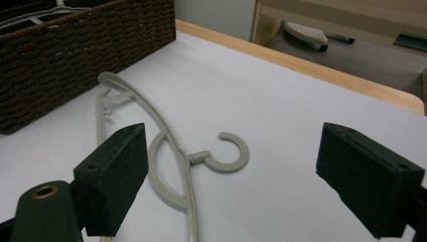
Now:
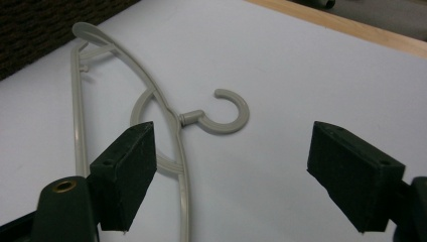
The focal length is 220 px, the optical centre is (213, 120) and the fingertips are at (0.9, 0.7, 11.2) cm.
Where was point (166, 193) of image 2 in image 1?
[176, 225]
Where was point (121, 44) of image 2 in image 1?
[138, 91]
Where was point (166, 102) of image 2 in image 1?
[177, 143]
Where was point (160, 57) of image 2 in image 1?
[172, 103]
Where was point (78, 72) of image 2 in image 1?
[102, 114]
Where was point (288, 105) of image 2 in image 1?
[284, 147]
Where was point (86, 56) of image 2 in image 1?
[109, 101]
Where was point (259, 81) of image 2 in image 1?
[257, 125]
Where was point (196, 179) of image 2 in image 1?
[203, 213]
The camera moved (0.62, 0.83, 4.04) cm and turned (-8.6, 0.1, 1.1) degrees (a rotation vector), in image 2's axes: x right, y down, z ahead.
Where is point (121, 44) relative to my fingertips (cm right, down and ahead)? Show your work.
In image 1: (138, 91)
Lens distortion: small
Without the rotation = (138, 91) rotated by (8.6, -0.1, -1.1) degrees = (134, 58)
Disparity in y = 58 - 44 = 14 px
Pixels from centre = 58 - 120 = -62 px
Depth = (focal length · move down - pixels from centre · move ahead) / disparity = (220 · 0.83 - (-62) · 4.04) / 14 = (182.6 - (-250.48)) / 14 = 433.08 / 14 = 30.9 cm
Right of the camera = (x - centre x) · depth / focal length = (121 - 213) · 30.9 / 220 = -12.9 cm
Down from the camera = (y - centre y) · depth / focal length = (44 - 120) · 30.9 / 220 = -10.7 cm
Offset = (right, down, depth) - fingertips = (-12.9, -10.7, 30.9) - (0.9, 0.7, 11.2) = (-13.8, -11.4, 19.7) cm
Would closing now pinch that exact spot? no
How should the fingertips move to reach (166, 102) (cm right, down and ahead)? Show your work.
In image 1: (177, 143)
Lens distortion: small
Without the rotation = (177, 143) rotated by (8.6, -0.1, -1.1) degrees = (177, 111)
Disparity in x = 177 - 166 = 11 px
Pixels from centre = 177 - 213 = -36 px
Depth = (focal length · move right - pixels from centre · move ahead) / disparity = (220 · 0.62 - (-36) · 4.04) / 11 = (136.4 - (-145.44)) / 11 = 281.84 / 11 = 25.6 cm
Right of the camera = (x - centre x) · depth / focal length = (166 - 213) · 25.6 / 220 = -5.5 cm
Down from the camera = (y - centre y) · depth / focal length = (102 - 120) · 25.6 / 220 = -2.1 cm
Offset = (right, down, depth) - fingertips = (-5.5, -2.1, 25.6) - (0.9, 0.7, 11.2) = (-6.4, -2.8, 14.4) cm
Would closing now pinch that exact spot? no
